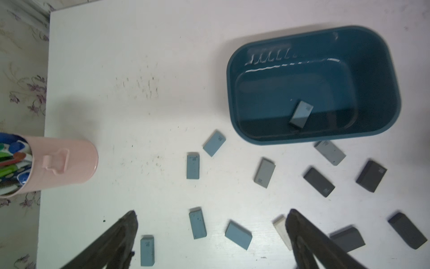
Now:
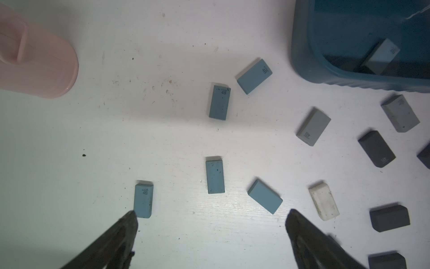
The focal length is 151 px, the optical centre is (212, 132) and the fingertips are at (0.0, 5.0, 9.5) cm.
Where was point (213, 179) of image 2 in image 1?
[195, 226]
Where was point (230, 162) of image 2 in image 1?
[207, 210]
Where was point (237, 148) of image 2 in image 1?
[211, 198]
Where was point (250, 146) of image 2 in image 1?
[220, 195]
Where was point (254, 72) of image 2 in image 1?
[213, 141]
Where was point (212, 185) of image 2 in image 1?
[196, 232]
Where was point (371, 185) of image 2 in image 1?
[324, 213]
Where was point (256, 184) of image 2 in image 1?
[230, 226]
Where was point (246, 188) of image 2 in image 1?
[223, 230]
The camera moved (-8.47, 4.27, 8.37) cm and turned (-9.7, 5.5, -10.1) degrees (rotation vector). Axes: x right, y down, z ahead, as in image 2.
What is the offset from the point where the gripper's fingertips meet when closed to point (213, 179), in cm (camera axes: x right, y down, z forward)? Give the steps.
Same point in image 1: (195, 226)
Lens distortion: small
With the camera's turn undone = (195, 226) rotated by (9.7, -5.5, 10.1) degrees = (169, 190)
Disparity in x = 169 − 213 = -44 px
Pixels from centre = 169 − 212 = -43 px
Depth = (focal length × move right − pixels from centre × move ahead) / disparity = (151 × (-8.47) − (-43) × 8.37) / (-44) = (-1278.97 − (-359.91)) / (-44) = -919.06 / (-44) = 20.9 cm
Right of the camera ≈ 0.0 cm
Down from the camera ≈ 6.1 cm
Offset = (right, down, depth) − fingertips = (0.0, 6.1, 20.9) − (0.0, 5.0, 9.5) = (0.0, 1.1, 11.4) cm
Between the fingers? no
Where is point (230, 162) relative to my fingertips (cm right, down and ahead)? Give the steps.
Same point in image 1: (207, 210)
Lens distortion: small
With the camera's turn undone = (207, 210) rotated by (9.7, -5.5, 10.1) degrees = (183, 178)
Disparity in x = 183 − 230 = -47 px
Pixels from centre = 183 − 212 = -29 px
Depth = (focal length × move right − pixels from centre × move ahead) / disparity = (151 × (-8.47) − (-29) × 8.37) / (-47) = (-1278.97 − (-242.73)) / (-47) = -1036.24 / (-47) = 22.0 cm
Right of the camera ≈ 2.6 cm
Down from the camera ≈ 4.1 cm
Offset = (right, down, depth) − fingertips = (2.6, 4.1, 22.0) − (0.0, 5.0, 9.5) = (2.6, -0.9, 12.5) cm
Between the fingers? no
